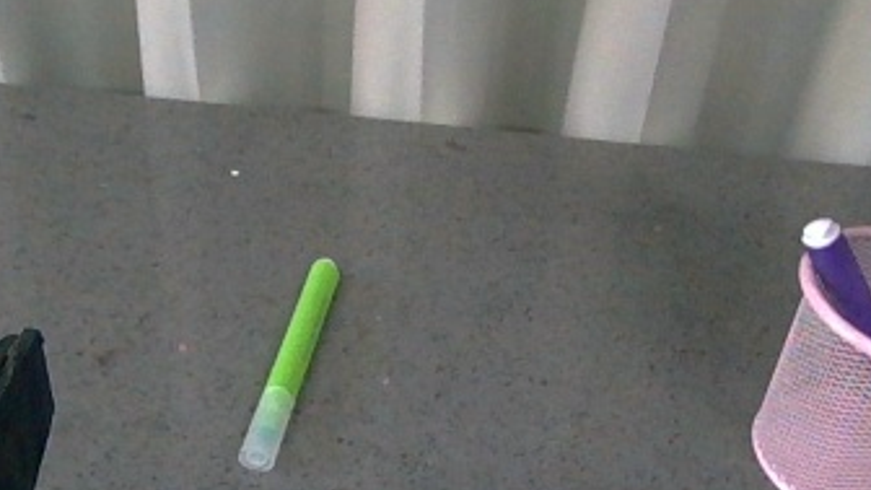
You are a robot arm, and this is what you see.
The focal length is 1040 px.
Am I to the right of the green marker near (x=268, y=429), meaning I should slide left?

yep

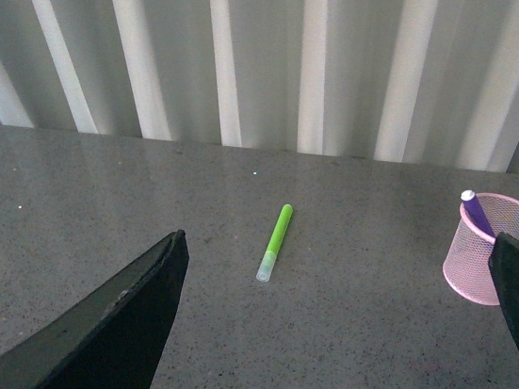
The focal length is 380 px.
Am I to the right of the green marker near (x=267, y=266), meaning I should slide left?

yep

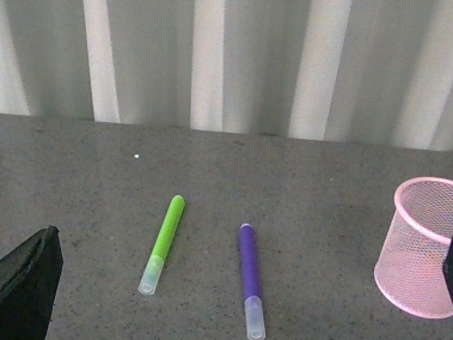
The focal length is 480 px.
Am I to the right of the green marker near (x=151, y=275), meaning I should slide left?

yep

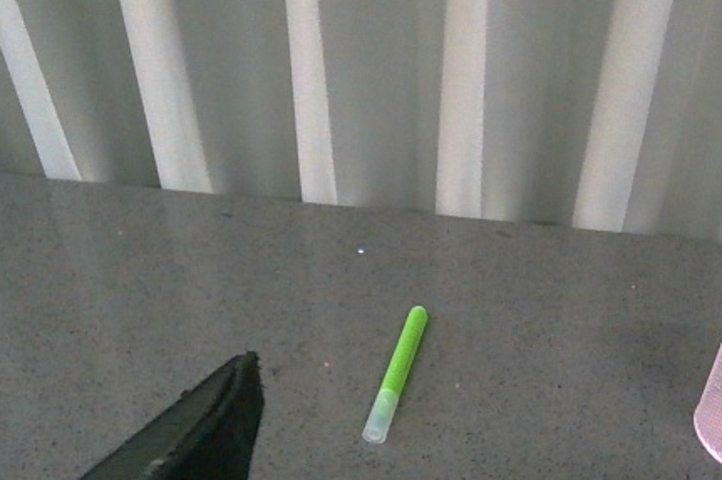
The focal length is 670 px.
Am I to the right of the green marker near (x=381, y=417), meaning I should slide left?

yep

